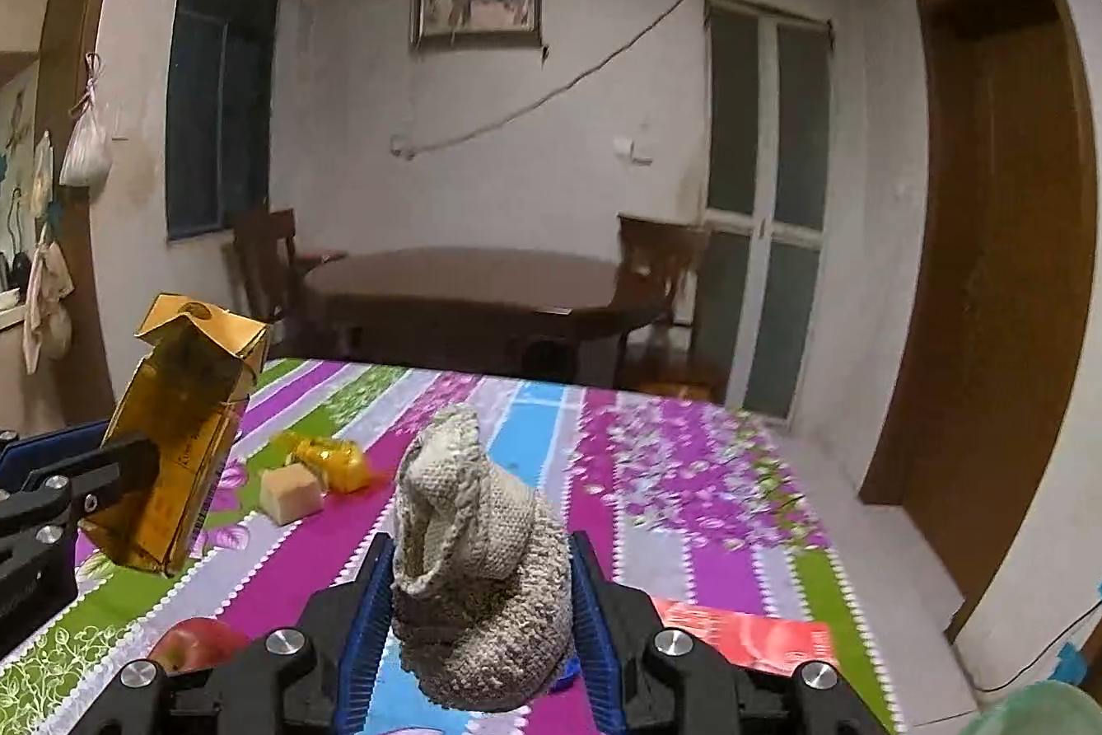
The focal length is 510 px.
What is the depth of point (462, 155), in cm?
202.2
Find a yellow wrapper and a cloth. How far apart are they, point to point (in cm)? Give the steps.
Yellow wrapper: at (185, 399), depth ≈ 14.9 cm
Cloth: at (483, 577), depth ≈ 9.8 cm
Gap in the image plane ≈ 10.6 cm
Depth gap = 14.9 − 9.8 = 5.1 cm
Total distance = √(gap in the image plane² + depth gap²) = √(10.6² + 5.1²) = 11.8 cm
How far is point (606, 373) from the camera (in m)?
2.022
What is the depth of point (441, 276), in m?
1.402
